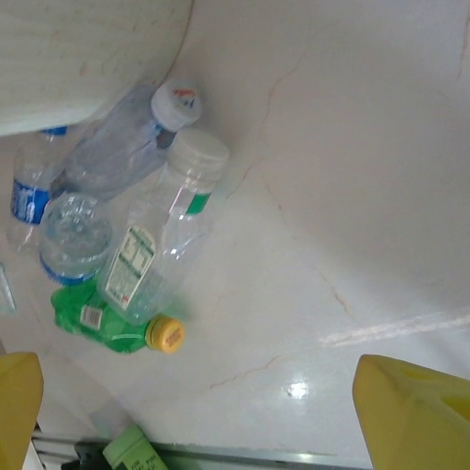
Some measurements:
(1) Is the horizontal gap from the green bottle located at x=82, y=313 to the right edge bigger than half the image width? Return JSON.
Solution: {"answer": "yes"}
(2) If a rail moved the gripper sideways until it reached the green bottle located at x=82, y=313, would it carry the gripper left or right in the camera image? Return JSON.
Solution: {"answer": "left"}
